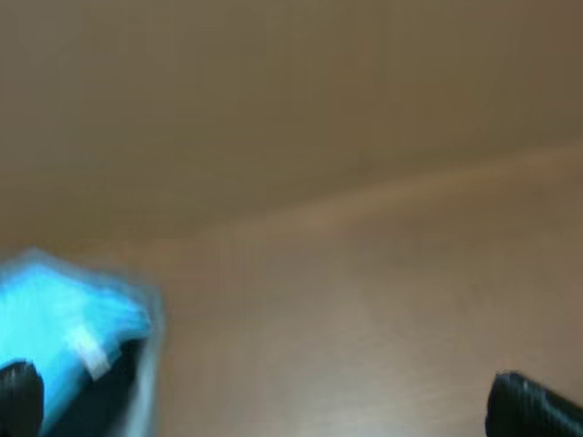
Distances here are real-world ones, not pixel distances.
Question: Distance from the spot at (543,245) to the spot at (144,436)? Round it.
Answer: 66 cm.

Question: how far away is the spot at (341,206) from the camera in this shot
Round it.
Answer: 84 cm.

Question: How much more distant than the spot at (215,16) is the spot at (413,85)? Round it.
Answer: 19 cm.

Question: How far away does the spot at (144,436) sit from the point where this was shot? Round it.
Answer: 56 cm.

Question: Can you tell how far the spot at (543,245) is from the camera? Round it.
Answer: 77 cm.

